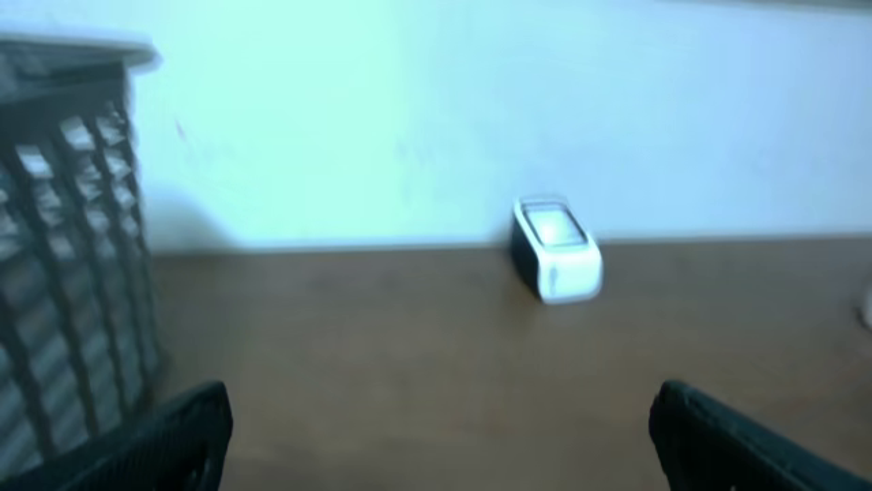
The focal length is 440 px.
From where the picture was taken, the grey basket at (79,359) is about twenty-five centimetres away.
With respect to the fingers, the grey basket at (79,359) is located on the left.
